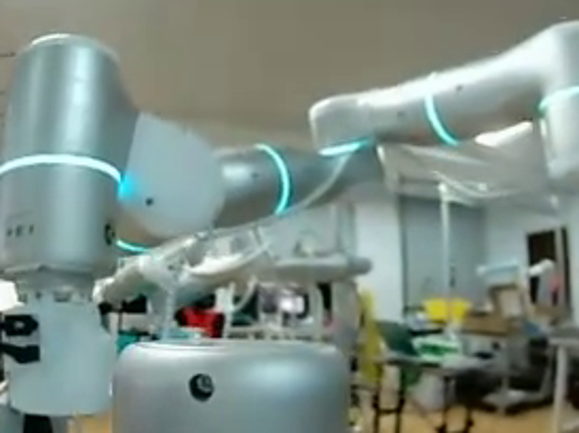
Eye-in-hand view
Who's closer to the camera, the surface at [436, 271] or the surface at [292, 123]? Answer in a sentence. Comparing the surface at [436, 271] and the surface at [292, 123], the smaller distance from the camera belongs to the surface at [292, 123].
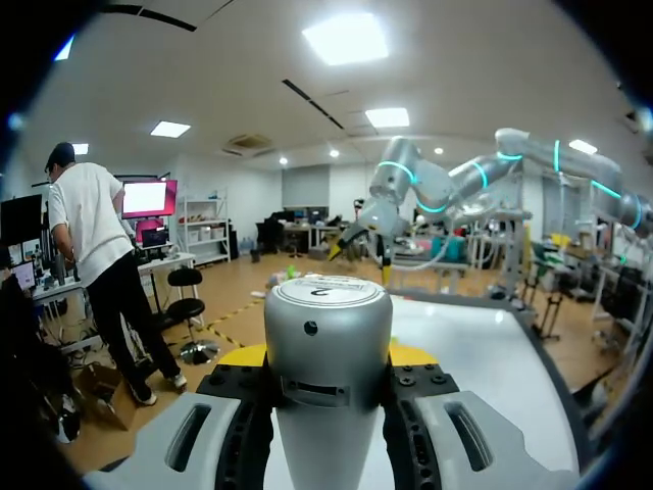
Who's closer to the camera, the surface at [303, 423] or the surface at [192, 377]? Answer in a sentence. Comparing the surface at [303, 423] and the surface at [192, 377], the smaller distance from the camera belongs to the surface at [303, 423].
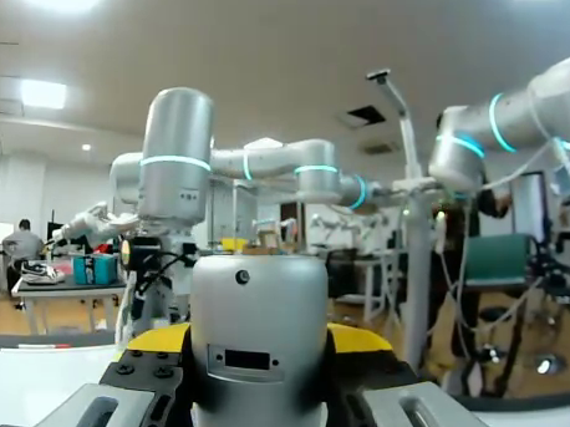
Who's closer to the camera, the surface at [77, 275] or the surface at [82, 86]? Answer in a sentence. Comparing the surface at [77, 275] and the surface at [82, 86], the smaller distance from the camera belongs to the surface at [77, 275].
